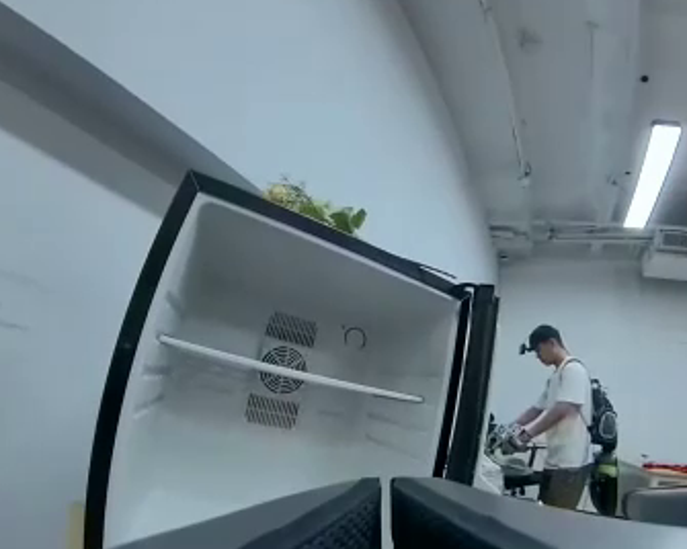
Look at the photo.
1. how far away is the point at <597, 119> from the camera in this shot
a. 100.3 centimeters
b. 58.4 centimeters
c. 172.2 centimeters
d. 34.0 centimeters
c. 172.2 centimeters
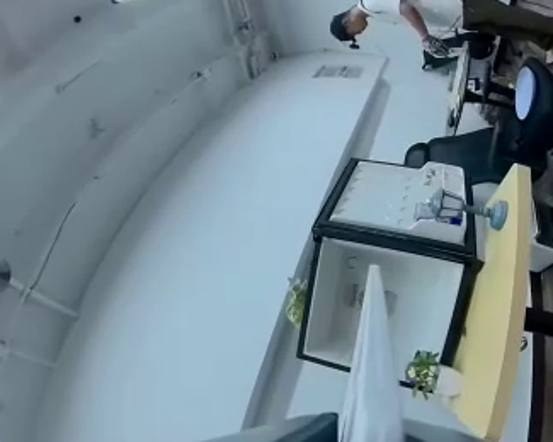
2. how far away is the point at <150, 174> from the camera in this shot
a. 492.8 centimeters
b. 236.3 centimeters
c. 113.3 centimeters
b. 236.3 centimeters
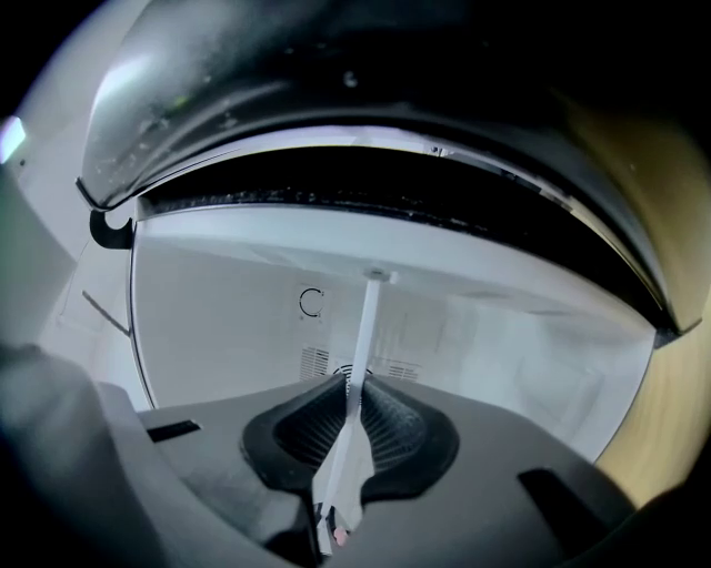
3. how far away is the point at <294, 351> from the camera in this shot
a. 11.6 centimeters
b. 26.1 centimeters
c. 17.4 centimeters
b. 26.1 centimeters
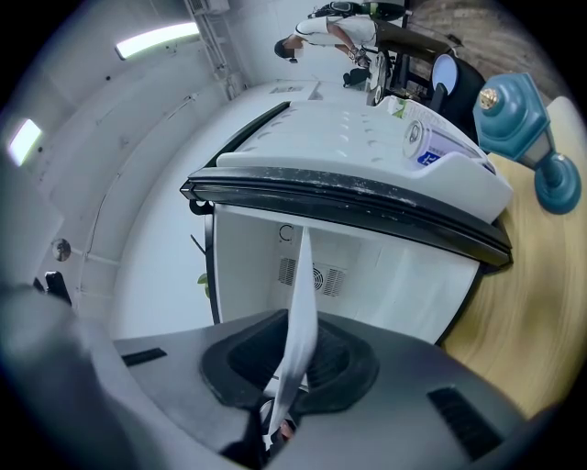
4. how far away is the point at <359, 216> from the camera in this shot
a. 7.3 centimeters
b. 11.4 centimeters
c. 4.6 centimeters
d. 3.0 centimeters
b. 11.4 centimeters
